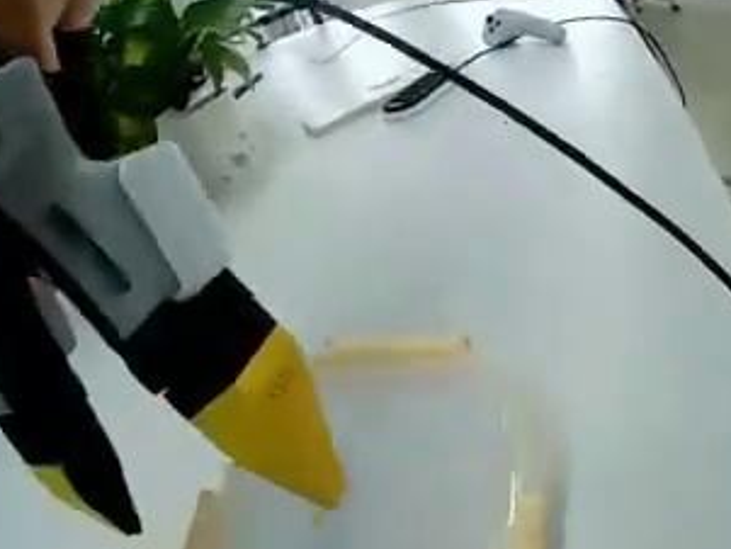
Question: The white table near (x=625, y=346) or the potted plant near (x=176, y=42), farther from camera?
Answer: the potted plant

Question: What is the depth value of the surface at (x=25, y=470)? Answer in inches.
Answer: 15 inches

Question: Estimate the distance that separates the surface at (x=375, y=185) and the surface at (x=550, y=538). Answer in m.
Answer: 0.35 meters

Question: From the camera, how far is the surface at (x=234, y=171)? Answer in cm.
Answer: 59 centimeters

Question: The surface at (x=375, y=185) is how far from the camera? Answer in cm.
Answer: 46 centimeters

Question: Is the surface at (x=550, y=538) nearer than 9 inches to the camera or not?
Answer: yes

